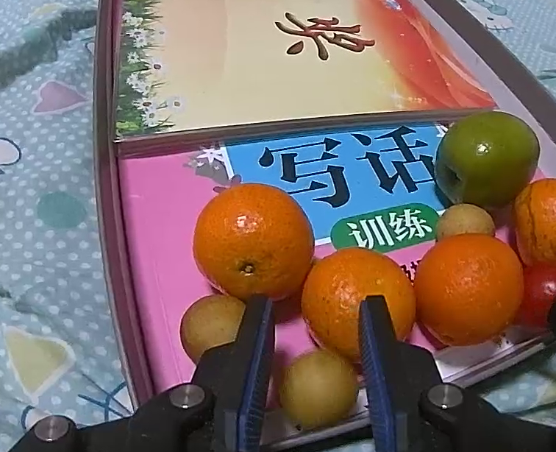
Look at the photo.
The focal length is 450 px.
Depth comparison of the surface at (304, 104) and the surface at (87, 435): the farther is the surface at (304, 104).
Between the surface at (545, 433) and the surface at (198, 60), the lens is nearest to the surface at (545, 433).
The scene depth at the surface at (346, 369) is 13 cm.
The straight-line distance between the surface at (87, 435) and the surface at (198, 60) is 19 cm.
